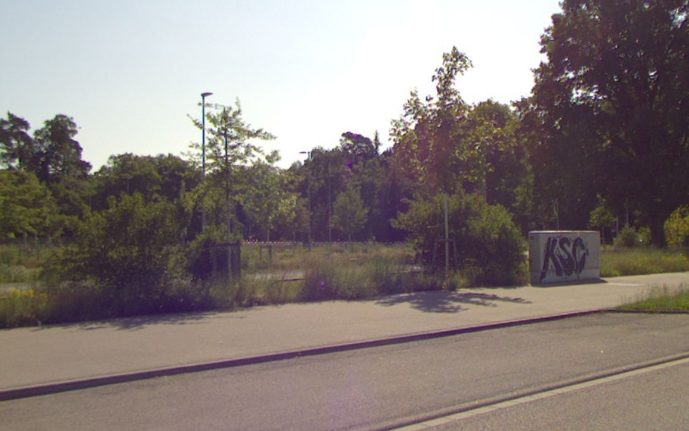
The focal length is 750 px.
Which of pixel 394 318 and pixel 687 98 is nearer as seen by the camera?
pixel 394 318

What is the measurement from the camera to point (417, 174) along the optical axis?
2158 cm

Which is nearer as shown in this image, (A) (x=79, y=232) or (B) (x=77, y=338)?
(B) (x=77, y=338)

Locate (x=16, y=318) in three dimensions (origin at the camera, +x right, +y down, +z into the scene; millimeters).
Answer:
(-5184, 1566, 11766)

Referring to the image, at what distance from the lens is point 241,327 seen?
11144mm

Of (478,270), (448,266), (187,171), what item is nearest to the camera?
(187,171)

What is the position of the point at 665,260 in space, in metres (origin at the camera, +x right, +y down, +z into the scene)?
(11.54, 1.56, 27.21)

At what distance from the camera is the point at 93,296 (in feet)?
42.6

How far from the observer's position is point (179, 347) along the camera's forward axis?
30.0ft

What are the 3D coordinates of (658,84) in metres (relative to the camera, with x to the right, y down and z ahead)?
(21.52, -8.64, 52.03)

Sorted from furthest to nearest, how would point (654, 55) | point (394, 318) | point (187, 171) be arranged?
point (654, 55) → point (187, 171) → point (394, 318)

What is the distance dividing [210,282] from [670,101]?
42.3 meters

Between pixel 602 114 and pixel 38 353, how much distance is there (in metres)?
44.8

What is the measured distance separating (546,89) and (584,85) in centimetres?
934

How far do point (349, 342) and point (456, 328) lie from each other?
2188mm

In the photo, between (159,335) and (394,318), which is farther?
(394,318)

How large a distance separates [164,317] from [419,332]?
4512 mm

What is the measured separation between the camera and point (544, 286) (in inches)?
749

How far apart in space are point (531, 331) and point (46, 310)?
769 centimetres

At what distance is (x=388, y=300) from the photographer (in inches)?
611

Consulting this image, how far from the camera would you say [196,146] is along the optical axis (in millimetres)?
16937

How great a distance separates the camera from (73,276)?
45.8 feet

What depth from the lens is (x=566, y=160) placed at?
47.7 metres
